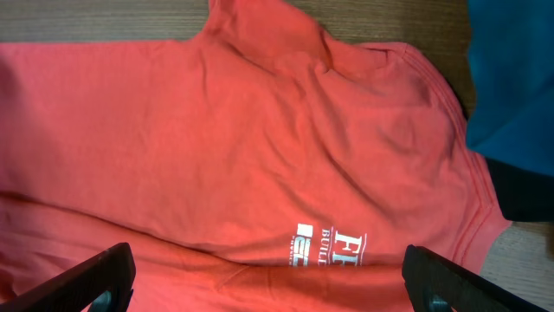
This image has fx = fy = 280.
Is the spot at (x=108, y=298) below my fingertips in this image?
Yes.
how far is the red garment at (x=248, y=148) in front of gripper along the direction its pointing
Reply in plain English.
Counting only the direction the gripper points, the red garment is ahead of the jaw tips by 184 mm.
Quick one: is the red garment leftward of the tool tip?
yes
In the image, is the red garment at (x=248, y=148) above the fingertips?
Yes.
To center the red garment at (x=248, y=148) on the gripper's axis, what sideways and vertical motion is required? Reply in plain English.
The alignment correction needed for the red garment at (x=248, y=148) in the gripper frame is 26 mm left and 38 mm down.
